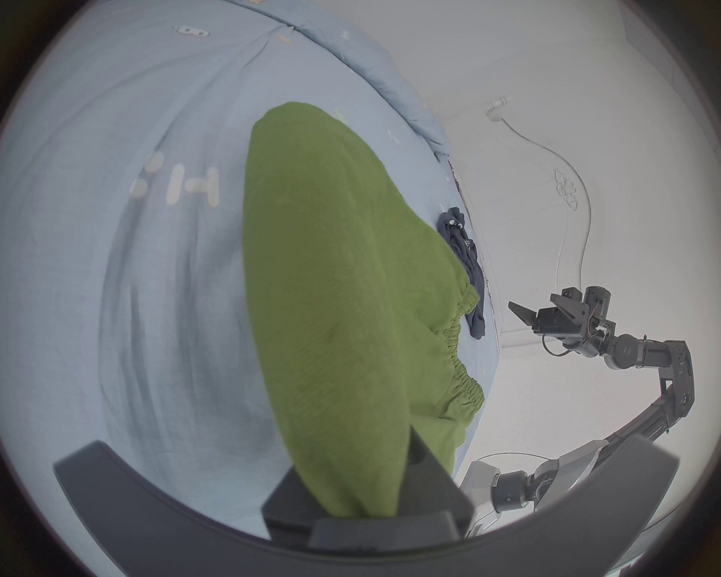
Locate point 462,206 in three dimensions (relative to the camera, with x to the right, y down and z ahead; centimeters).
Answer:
(48.7, -39.5, 82.7)

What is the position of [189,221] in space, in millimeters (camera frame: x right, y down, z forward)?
(-83, -32, 71)

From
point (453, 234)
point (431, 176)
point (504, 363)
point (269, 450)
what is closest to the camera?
point (269, 450)

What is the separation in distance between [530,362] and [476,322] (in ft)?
2.13

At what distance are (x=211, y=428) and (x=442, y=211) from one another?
0.56 m

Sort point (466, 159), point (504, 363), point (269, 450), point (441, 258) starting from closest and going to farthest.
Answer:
point (269, 450) → point (441, 258) → point (504, 363) → point (466, 159)

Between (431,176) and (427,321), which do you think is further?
(431,176)

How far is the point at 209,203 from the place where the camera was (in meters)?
0.08

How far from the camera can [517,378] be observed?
2.413ft

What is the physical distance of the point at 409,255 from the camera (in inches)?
5.95

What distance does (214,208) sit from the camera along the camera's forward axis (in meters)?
0.08

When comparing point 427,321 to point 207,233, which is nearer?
point 207,233

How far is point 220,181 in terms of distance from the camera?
8.5 centimetres

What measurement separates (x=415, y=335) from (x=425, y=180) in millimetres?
413

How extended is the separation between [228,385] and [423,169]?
1.851ft

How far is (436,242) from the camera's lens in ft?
0.51

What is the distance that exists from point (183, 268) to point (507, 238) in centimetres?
111.7

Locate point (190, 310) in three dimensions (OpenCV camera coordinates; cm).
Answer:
(-7.4, 0.9, 6.7)

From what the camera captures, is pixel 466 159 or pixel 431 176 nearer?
pixel 431 176

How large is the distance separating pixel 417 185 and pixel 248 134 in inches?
12.85

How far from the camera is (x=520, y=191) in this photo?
2.435 ft

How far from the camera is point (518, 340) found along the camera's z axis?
30.10 inches

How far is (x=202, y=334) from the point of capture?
6.9 cm
